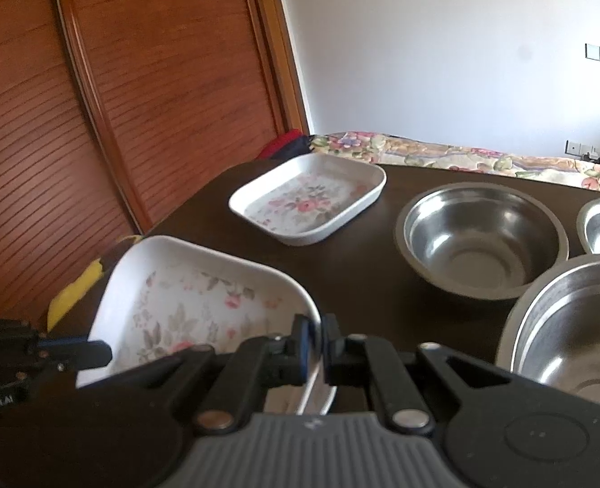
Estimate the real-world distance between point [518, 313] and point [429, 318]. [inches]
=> 3.2
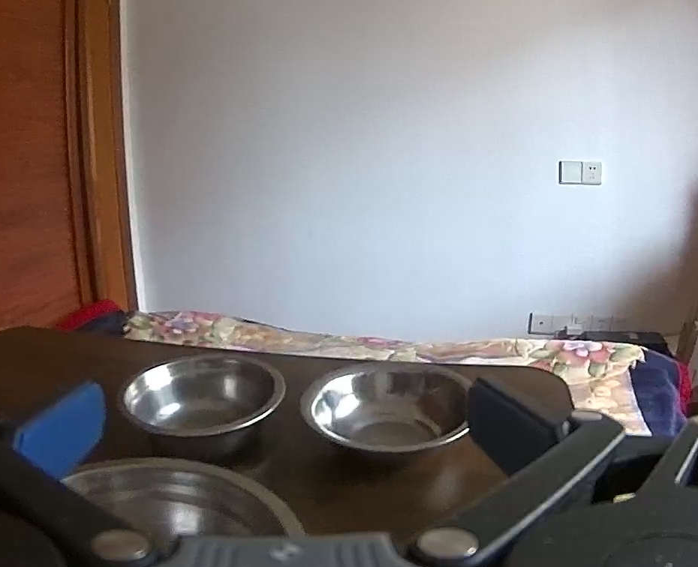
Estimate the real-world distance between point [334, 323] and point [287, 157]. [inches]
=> 27.2
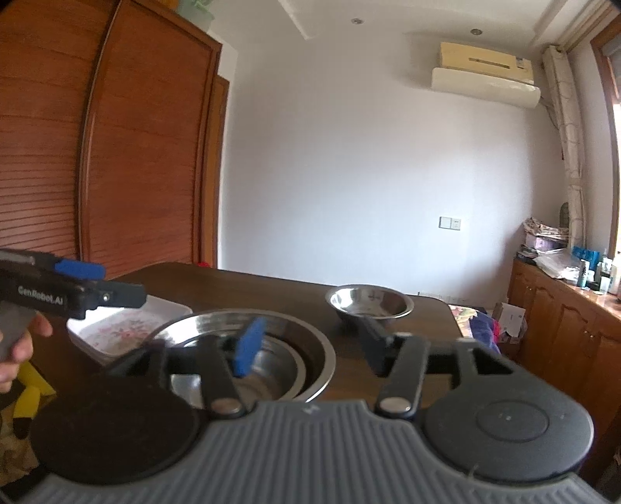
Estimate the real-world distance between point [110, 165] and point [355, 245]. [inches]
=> 66.2
